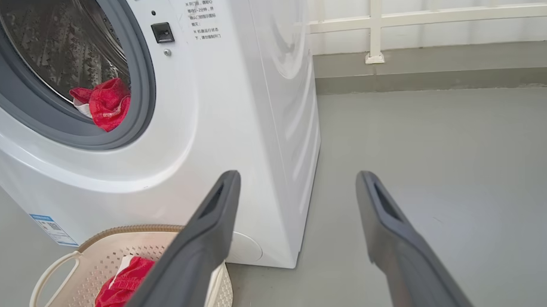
[request] Depth estimate for the point at <534, 288>, please. Give it in cm. A rough figure will do. Tell me briefly.
[reply] About 47cm.
[request] Can you measure the point at <400, 151> to the point at <458, 186>, in cm? A rough figure will do. Tell me briefly.
[reply] ~19cm
[request] what is distance between the point at <106, 129> and the point at <534, 288>
Give it in cm. A rough figure will do. Answer in a sentence.
[reply] It comes to 80cm.
[request] What is the Euclidean distance between the point at <334, 117> and the point at <507, 103>, in cm? A rough figure will do. Answer in a sentence.
[reply] It's about 57cm.
